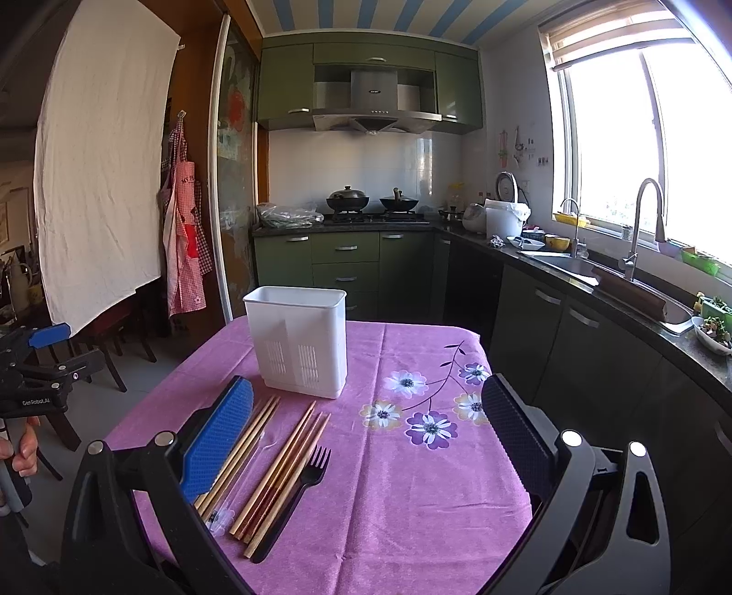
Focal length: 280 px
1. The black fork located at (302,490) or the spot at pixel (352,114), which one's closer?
the black fork located at (302,490)
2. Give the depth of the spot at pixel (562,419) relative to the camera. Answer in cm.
roughly 70.4 cm
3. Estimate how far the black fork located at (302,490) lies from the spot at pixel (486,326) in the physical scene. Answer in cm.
roughly 122.6 cm
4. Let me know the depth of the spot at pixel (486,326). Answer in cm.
roughly 128.3 cm
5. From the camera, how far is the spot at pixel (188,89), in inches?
roughly 37.4 in
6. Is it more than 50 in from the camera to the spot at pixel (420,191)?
yep
